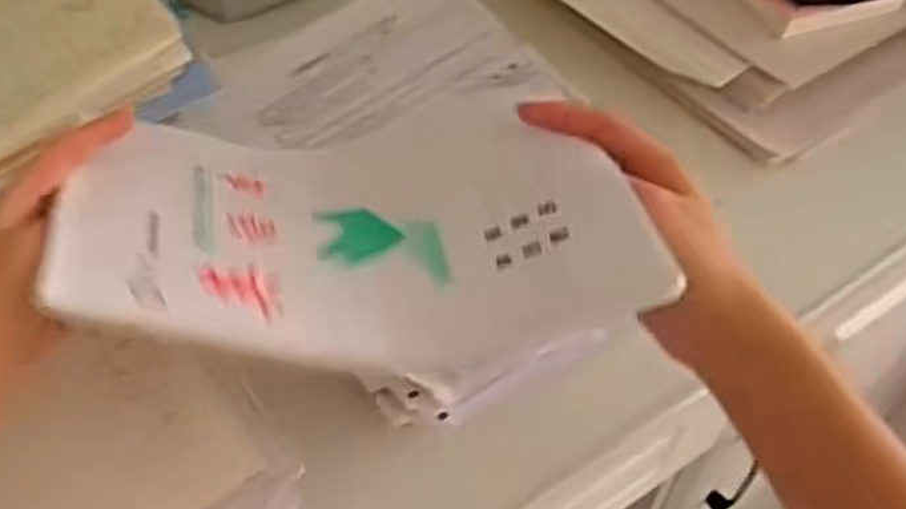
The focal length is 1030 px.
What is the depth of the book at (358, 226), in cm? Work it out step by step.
Endpoints: (36, 286), (672, 254)
True span: about 28.6 cm
Apparent span = sqrt((672 - 36)^2 + (286 - 254)^2) = 637 px
Distance from the camera = focal length * true span / apparent span = 1030 * 28.6 / 637 = 46.2 cm
